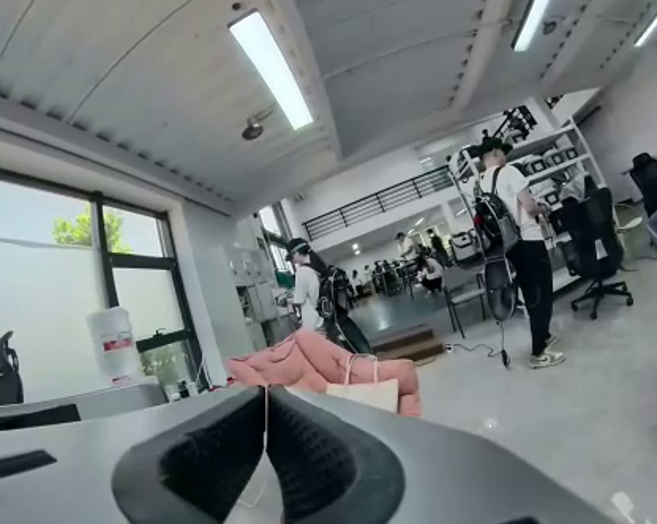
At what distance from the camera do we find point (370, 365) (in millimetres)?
1218

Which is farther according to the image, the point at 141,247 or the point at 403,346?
the point at 403,346

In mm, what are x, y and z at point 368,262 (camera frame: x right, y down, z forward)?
(966, 18, 5866)

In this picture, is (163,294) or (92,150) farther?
(163,294)

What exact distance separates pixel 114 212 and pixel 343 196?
4.658 metres

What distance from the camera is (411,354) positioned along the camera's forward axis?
102.47 inches

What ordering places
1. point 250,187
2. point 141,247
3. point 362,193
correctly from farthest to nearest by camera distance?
point 362,193
point 250,187
point 141,247

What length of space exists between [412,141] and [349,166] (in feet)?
3.307

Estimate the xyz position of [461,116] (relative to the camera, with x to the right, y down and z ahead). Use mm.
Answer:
(2015, -2076, 3149)

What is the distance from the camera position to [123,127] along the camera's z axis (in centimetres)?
143.8

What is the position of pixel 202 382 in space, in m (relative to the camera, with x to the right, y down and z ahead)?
(-1.339, 1.361, 2.226)

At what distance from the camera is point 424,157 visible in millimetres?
6428

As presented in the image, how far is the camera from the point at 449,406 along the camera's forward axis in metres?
1.532

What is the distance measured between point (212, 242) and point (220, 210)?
65.4cm

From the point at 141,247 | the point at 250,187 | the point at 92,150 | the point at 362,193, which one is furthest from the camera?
the point at 362,193

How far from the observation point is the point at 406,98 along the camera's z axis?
9.055ft

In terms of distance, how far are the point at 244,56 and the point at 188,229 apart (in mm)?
1903

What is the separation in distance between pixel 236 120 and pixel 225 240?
67.48 inches

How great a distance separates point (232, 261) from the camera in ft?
7.883

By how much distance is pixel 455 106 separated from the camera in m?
3.132

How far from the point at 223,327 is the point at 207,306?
11.50 inches

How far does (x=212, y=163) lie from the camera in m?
2.516

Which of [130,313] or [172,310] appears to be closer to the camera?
[130,313]
